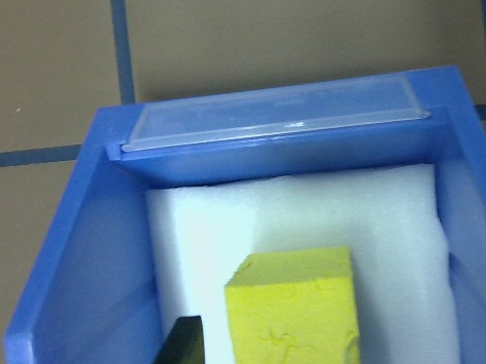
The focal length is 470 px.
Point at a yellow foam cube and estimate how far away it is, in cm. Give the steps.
Position in the image: (295, 328)
Opposite edges: (230, 334), (357, 322)
Size in the image = √((357 - 230)² + (334 - 322)²) = 128 px
Actual size ≈ 5.8 cm
Depth = focal length × actual size / size in the image = 470 × 5.8 / 128 = 21.3 cm
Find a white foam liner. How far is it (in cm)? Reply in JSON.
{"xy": [285, 216], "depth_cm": 27.9}
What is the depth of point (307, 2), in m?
0.303
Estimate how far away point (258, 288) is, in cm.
21.5
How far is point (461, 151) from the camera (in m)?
0.215
